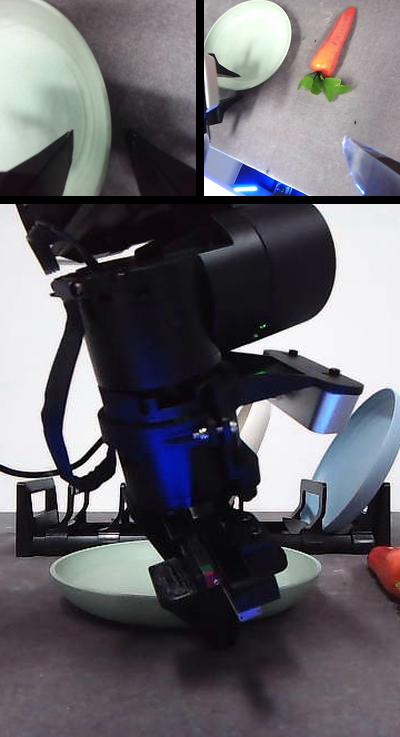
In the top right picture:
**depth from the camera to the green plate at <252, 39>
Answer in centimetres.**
41.6

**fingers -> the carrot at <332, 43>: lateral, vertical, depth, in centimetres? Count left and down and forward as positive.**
(-9.0, -4.8, 21.9)

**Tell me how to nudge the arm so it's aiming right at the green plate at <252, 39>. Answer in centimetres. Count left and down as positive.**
(5.2, -4.8)

